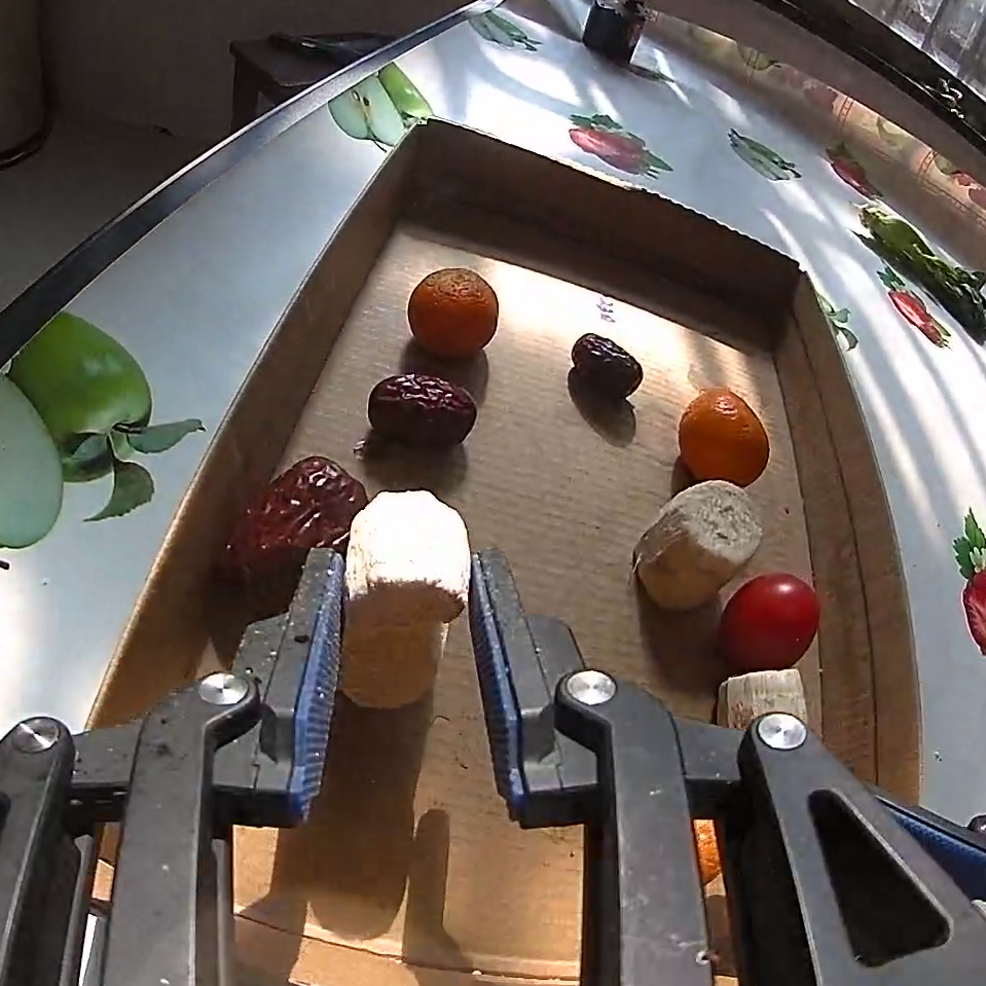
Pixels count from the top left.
In a mirrored copy of the camera image, which side of the beige chunk seen at column 704, row 536 would the wrinkly dark date seen at column 418, row 410 appear on: left or right?
Right.
To carry something from the beige chunk seen at column 704, row 536 over to the wrinkly dark date seen at column 418, row 410, which direction in the camera image does the arm travel, right or left?
Left.
